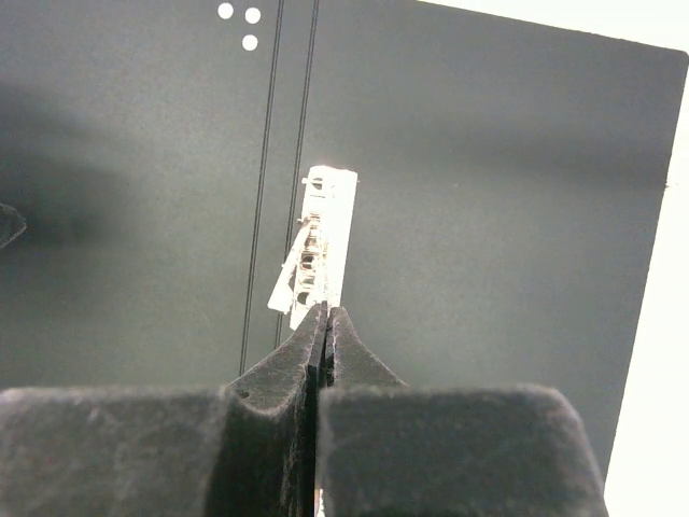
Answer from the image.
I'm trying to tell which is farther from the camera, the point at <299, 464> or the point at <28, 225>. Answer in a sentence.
I'd go with the point at <28, 225>.
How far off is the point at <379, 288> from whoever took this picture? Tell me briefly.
261 millimetres from the camera.
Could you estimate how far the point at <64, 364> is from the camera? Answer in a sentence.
It's about 250 millimetres away.
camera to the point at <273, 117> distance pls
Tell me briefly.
Somewhere near 241 millimetres.
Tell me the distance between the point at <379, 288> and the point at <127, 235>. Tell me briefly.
Close to 152 millimetres.
